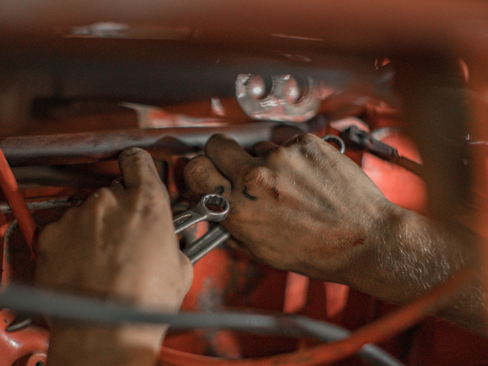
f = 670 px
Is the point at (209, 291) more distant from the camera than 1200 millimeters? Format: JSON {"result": false}
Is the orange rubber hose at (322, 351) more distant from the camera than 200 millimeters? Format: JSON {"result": true}
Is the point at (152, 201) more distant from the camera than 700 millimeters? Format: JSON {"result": false}
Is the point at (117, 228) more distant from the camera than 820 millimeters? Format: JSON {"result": false}
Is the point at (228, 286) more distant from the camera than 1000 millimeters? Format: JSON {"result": false}
